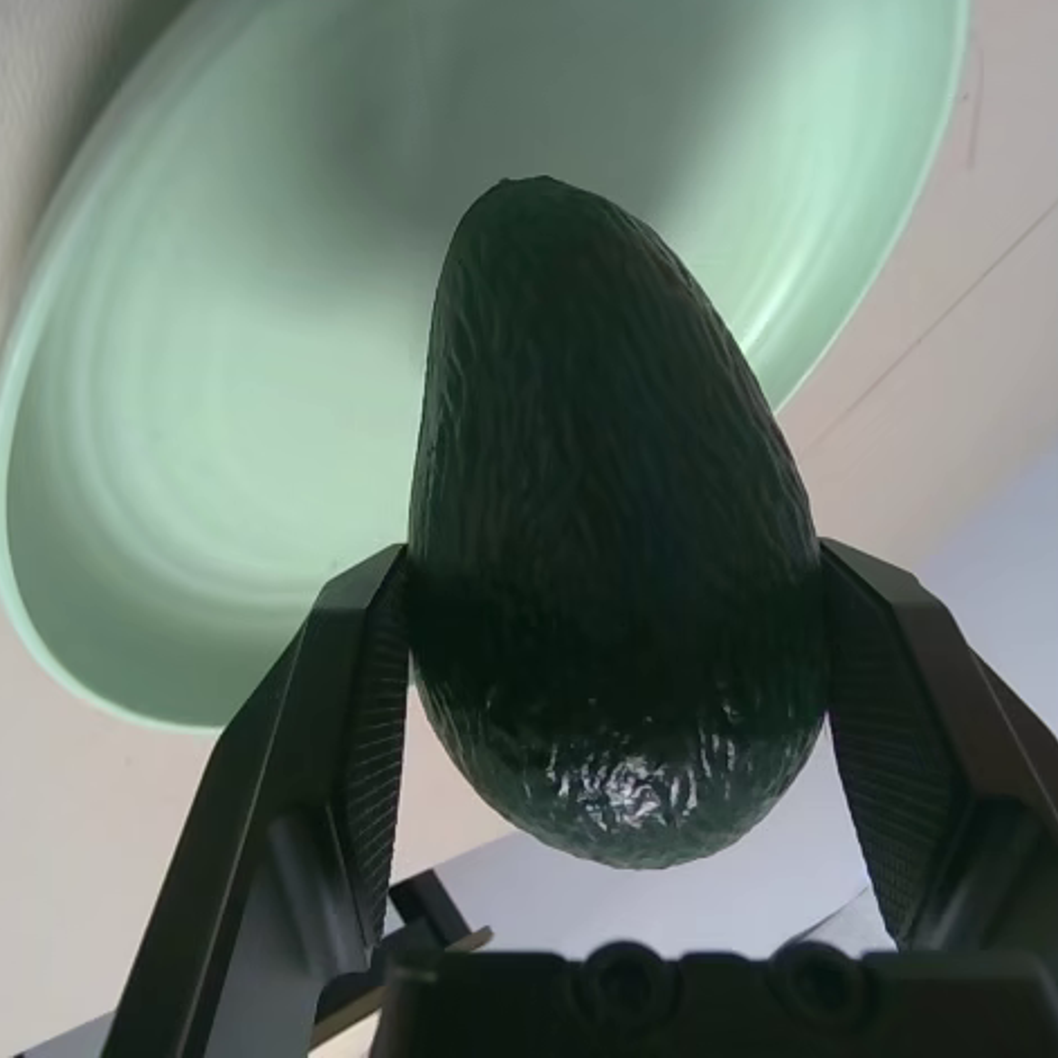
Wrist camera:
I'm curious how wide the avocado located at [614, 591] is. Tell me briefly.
It measures about 5.0 cm.
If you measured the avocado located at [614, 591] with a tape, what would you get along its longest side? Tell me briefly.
around 8.4 cm
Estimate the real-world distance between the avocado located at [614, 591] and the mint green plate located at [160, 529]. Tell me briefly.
Looks like 10.5 cm.
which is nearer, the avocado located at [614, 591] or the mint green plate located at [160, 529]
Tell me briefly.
I'd say the avocado.
